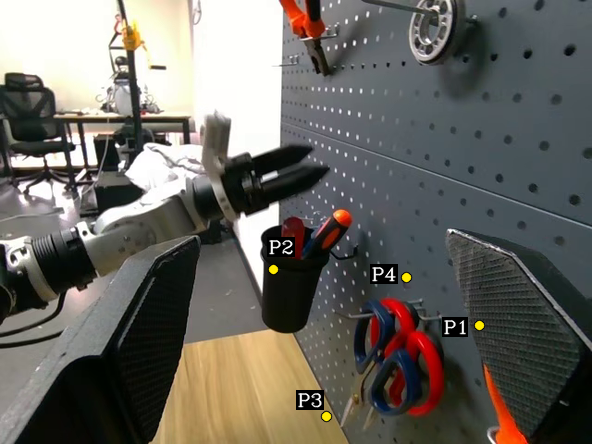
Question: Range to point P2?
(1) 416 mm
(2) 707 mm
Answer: 1

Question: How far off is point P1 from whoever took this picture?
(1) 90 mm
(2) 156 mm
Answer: 1

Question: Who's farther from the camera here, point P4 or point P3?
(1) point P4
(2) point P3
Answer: 2

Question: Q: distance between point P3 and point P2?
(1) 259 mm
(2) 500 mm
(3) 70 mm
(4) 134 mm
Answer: 1

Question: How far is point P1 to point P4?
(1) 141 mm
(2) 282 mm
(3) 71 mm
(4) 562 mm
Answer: 2

